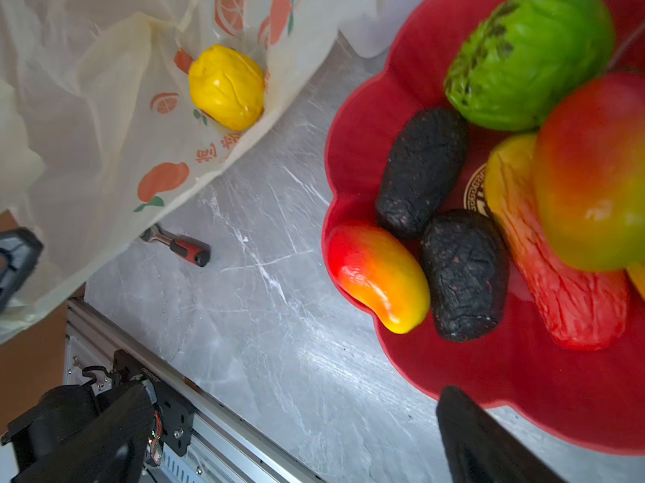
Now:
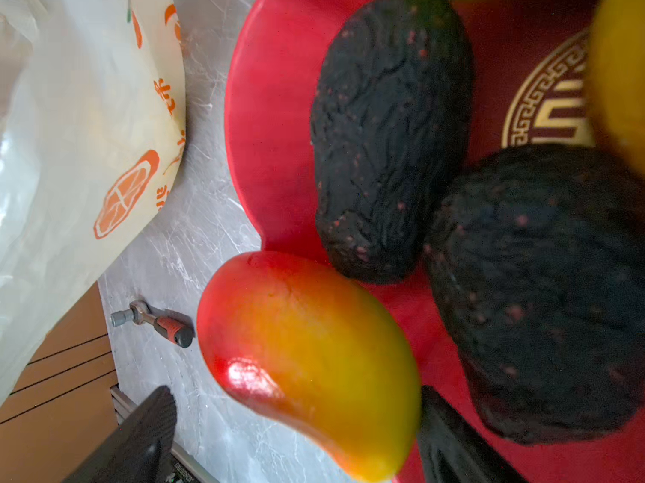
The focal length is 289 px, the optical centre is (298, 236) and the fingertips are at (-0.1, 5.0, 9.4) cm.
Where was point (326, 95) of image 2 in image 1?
[408, 143]
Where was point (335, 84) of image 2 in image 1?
[414, 140]
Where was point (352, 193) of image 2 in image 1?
[407, 191]
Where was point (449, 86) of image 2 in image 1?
[461, 162]
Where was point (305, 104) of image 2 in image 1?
[387, 139]
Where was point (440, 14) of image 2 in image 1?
[464, 129]
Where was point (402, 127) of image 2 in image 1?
[439, 170]
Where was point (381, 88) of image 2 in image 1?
[435, 151]
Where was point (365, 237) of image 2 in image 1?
[408, 212]
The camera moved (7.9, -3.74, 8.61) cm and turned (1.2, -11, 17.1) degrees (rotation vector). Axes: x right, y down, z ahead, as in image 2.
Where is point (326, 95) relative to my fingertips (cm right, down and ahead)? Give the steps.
In image 1: (408, 143)
Lens distortion: small
Corrected for the turn = (408, 143) rotated by (-1.2, 11, -17.1) degrees = (440, 103)
Shift in x = 440 - 326 = 114 px
Pixels from centre = 440 - 298 = 142 px
Depth = (focal length * move right - pixels from centre * move ahead) / shift = (289 * 7.9 - 142 * 8.61) / 114 = (2283.1 - 1222.62) / 114 = 1060.48 / 114 = 9.3 cm
Right of the camera: about 0.9 cm
Down from the camera: about -4.3 cm
From the fingertips = (right, down, depth) - fingertips = (0.9, -4.3, 9.3) - (-0.1, 5.0, 9.4) = (1.0, -9.3, -0.1) cm
If I closed now, would that point be between the fingertips? no
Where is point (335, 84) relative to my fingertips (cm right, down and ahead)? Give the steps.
In image 1: (414, 140)
Lens distortion: small
Corrected for the turn = (414, 140) rotated by (-1.2, 11, -17.1) degrees = (445, 97)
Shift in x = 445 - 335 = 110 px
Pixels from centre = 445 - 298 = 147 px
Depth = (focal length * move right - pixels from centre * move ahead) / shift = (289 * 7.9 - 147 * 8.61) / 110 = (2283.1 - 1265.67) / 110 = 1017.43 / 110 = 9.2 cm
Right of the camera: about 1.2 cm
Down from the camera: about -4.5 cm
From the fingertips = (right, down, depth) - fingertips = (1.2, -4.5, 9.2) - (-0.1, 5.0, 9.4) = (1.3, -9.5, -0.2) cm
If I closed now, would that point be between the fingertips? no
